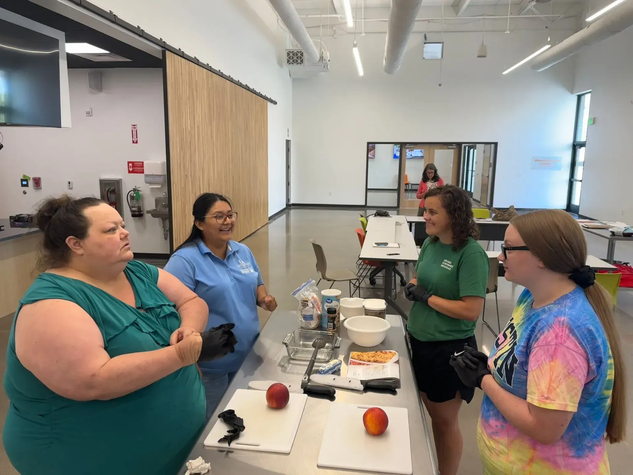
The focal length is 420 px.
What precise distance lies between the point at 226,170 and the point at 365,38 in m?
7.67

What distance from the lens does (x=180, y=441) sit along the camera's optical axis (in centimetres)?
138

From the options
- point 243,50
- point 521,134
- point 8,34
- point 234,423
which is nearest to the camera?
point 234,423

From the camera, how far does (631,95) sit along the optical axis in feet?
29.8

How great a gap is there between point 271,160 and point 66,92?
7.02 m

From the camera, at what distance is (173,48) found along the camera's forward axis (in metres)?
5.31

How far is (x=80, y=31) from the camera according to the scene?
4293mm

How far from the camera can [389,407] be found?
1451 millimetres

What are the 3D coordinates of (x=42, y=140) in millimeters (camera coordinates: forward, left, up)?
(6398, 4178, 1483)

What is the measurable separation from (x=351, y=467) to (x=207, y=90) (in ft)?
20.5

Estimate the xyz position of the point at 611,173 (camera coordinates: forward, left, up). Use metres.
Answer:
(9.87, -6.93, 1.51)

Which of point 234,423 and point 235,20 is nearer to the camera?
point 234,423

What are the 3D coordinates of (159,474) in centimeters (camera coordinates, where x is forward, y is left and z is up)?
(133, 50, -75)

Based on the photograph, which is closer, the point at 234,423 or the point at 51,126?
the point at 234,423

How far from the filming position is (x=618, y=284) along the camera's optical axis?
12.2 ft

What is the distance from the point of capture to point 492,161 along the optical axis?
12758 mm

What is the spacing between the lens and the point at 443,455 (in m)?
2.03

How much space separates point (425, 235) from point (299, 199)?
24.8ft

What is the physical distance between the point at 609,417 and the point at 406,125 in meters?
12.4

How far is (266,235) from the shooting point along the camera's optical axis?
9.20m

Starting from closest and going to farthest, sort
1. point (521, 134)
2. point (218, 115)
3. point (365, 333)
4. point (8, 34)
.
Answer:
point (365, 333)
point (8, 34)
point (218, 115)
point (521, 134)

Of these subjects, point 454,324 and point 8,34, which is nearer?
point 454,324

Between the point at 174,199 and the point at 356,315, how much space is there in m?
3.94
